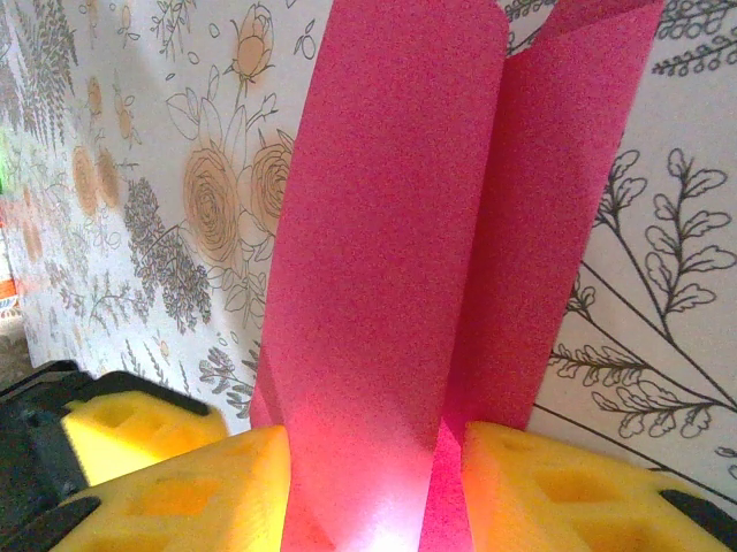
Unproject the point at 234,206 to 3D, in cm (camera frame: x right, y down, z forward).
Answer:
(-4.4, -2.2, 14.3)

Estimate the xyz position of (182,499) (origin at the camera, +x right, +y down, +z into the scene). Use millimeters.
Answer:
(-30, 36, 71)

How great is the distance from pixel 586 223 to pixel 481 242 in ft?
0.060

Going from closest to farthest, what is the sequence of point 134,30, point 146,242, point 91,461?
point 91,461, point 134,30, point 146,242

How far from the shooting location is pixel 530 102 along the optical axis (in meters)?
0.072

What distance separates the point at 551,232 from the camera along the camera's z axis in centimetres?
7.4

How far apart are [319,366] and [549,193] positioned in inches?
2.38

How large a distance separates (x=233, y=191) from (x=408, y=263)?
7.9 cm

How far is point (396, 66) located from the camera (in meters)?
0.081

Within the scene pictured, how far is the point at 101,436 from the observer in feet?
0.402

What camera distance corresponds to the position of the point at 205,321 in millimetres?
174

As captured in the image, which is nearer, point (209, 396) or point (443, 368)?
point (443, 368)

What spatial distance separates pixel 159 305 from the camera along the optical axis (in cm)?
20.5

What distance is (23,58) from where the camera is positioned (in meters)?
0.298

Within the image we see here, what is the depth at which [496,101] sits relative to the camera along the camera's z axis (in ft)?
0.242

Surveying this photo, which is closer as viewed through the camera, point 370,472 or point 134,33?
point 370,472

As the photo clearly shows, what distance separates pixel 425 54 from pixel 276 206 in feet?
0.209

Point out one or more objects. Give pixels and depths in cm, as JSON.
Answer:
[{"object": "folded red paper", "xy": [392, 230], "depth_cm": 8.8}]
